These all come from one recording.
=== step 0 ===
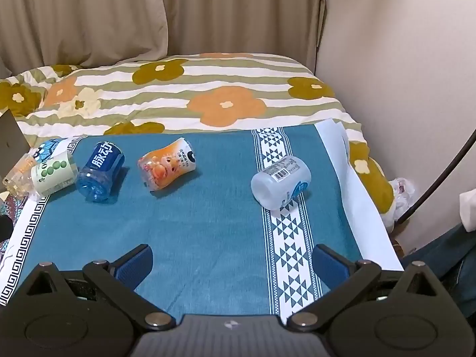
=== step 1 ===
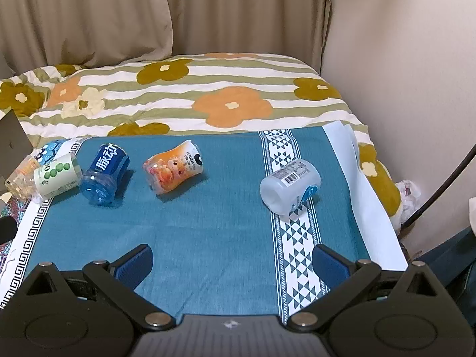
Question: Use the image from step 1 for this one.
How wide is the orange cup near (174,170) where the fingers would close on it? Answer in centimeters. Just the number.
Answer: 5.4

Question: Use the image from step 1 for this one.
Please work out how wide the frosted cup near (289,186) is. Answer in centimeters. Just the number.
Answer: 6.1

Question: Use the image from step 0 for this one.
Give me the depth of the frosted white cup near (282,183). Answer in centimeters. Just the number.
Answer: 33.8

